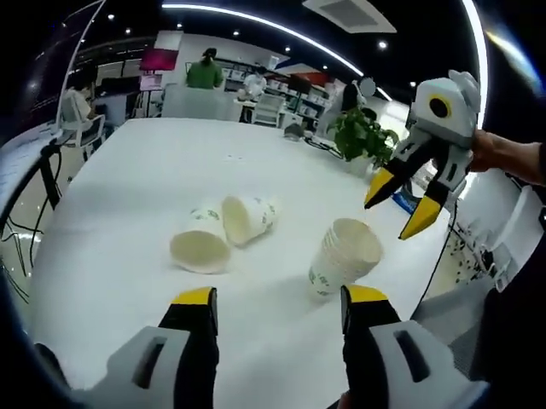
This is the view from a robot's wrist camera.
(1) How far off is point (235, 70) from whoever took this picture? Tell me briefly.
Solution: 369.6 cm or so.
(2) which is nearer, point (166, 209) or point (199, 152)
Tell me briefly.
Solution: Point (166, 209), by the look of it.
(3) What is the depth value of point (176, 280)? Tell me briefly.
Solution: Its depth is about 18.8 cm.
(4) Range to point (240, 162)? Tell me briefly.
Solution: Somewhere near 53.2 cm.
